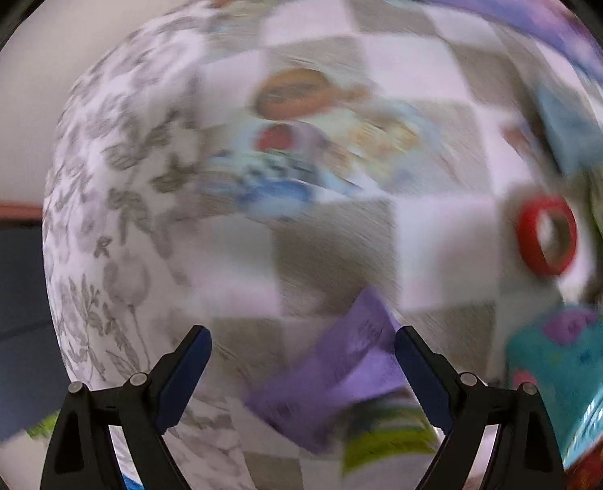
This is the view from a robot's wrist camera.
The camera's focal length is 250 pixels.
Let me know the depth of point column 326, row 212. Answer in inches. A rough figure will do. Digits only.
4
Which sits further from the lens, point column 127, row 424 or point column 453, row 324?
point column 453, row 324
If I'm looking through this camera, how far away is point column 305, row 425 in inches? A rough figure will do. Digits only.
4
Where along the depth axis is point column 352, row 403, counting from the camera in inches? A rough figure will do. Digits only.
4
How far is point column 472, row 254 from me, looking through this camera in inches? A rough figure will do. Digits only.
4
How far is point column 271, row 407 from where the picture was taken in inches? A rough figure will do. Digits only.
4
